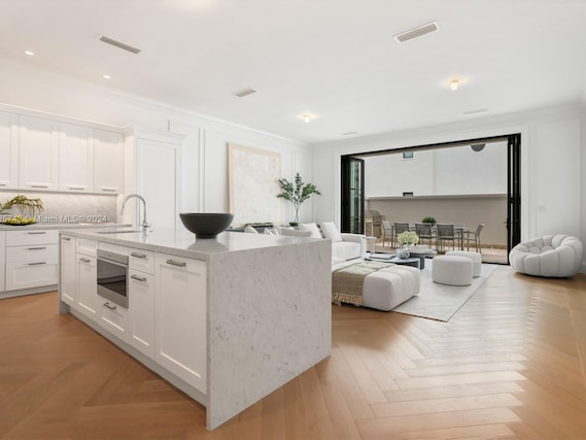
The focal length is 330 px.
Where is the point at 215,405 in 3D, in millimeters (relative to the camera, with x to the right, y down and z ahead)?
(-365, 883, 1593)

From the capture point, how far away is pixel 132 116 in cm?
535

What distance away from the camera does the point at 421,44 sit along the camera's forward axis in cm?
354

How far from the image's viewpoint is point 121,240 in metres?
2.26

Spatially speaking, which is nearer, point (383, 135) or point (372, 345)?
point (372, 345)

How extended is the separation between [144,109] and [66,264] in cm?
319

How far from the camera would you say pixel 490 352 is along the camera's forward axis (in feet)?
7.76

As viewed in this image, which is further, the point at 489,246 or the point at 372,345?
the point at 489,246

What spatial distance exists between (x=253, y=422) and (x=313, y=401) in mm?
350

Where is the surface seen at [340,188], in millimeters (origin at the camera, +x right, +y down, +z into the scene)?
(1229, -821, 8484)

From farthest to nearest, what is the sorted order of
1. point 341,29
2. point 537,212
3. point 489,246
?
1. point 489,246
2. point 537,212
3. point 341,29

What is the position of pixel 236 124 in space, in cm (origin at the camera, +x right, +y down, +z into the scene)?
(-115, -197, 686)

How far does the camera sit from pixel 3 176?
13.3ft

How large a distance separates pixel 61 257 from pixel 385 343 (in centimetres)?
313

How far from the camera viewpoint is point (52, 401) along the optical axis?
1.83 meters

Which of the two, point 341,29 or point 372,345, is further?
point 341,29

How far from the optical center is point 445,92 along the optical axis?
4933 millimetres

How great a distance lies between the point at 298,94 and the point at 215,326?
4.31 meters

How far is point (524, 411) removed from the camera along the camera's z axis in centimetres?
166

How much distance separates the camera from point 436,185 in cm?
1076

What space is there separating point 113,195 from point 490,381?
5194mm

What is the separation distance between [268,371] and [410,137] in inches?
259

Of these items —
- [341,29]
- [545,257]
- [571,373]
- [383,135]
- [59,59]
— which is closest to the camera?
[571,373]
